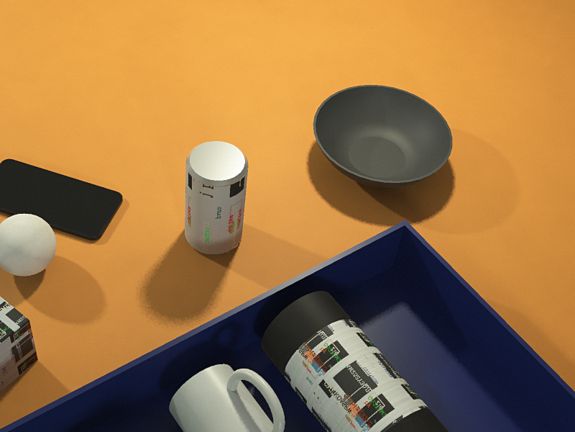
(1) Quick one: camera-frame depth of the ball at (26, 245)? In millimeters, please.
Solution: 920
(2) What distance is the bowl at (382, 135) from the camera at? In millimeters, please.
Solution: 1160
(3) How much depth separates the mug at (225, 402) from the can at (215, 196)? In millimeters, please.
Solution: 126
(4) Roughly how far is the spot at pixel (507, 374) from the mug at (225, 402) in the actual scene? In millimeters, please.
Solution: 305
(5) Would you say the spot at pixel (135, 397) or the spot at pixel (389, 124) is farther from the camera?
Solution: spot at pixel (389, 124)
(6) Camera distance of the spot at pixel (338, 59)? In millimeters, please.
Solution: 1262
